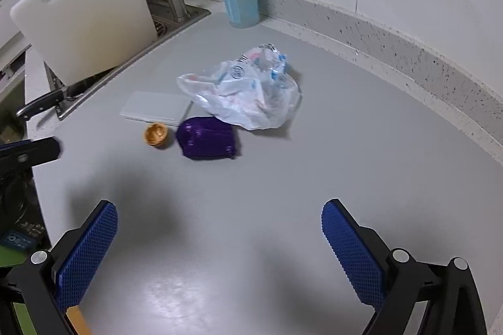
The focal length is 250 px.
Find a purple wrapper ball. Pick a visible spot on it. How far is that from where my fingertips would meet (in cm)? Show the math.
Where the fingertips would meet: pixel (222, 204), depth ~ 12.9 cm
Purple wrapper ball: pixel (208, 138), depth ~ 28.0 cm
Forward = object depth - fingertip depth = 28.0 - 12.9 = 15.1 cm
Right of the fingertips ~ -1.5 cm
Down from the fingertips ~ -3.3 cm
Distance = sqrt(forward**2 + right**2 + down**2) = sqrt(15.1**2 + (-1.5)**2 + (-3.3)**2) = 15.5 cm
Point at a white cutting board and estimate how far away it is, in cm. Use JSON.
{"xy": [89, 19], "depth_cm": 38.6}
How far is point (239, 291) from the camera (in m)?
0.198
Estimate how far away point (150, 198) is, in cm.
27.5
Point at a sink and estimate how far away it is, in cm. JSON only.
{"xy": [178, 17], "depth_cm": 52.4}
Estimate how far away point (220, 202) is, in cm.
25.6
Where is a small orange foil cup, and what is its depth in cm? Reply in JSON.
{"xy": [157, 135], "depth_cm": 31.5}
